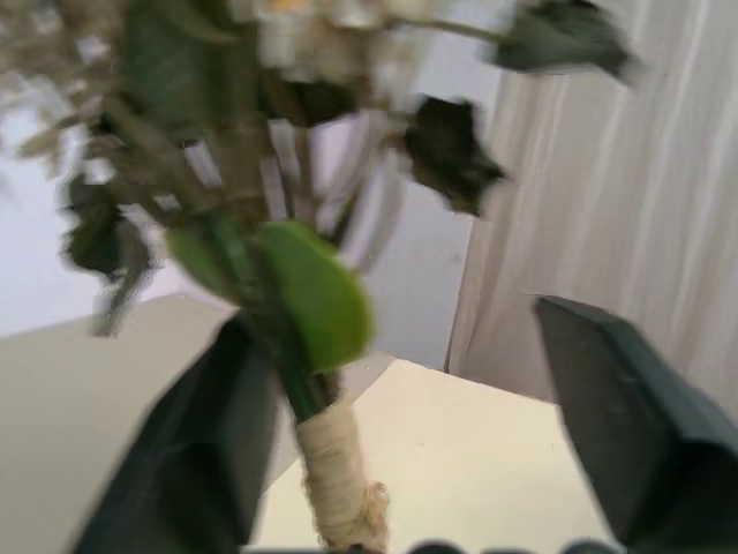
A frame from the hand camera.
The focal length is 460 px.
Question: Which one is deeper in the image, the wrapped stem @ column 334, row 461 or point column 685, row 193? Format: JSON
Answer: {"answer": "point column 685, row 193"}

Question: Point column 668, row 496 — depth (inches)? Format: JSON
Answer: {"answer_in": 2.6}

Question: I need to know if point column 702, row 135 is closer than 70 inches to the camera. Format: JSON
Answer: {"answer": true}

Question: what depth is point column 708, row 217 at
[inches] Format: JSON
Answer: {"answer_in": 32.9}

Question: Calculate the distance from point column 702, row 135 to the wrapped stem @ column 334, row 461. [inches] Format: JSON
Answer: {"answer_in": 39.2}

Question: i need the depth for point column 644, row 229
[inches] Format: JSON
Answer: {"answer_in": 34.6}

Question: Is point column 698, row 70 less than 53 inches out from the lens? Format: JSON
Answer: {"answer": true}

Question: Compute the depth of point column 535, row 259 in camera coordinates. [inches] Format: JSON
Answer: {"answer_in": 37.9}

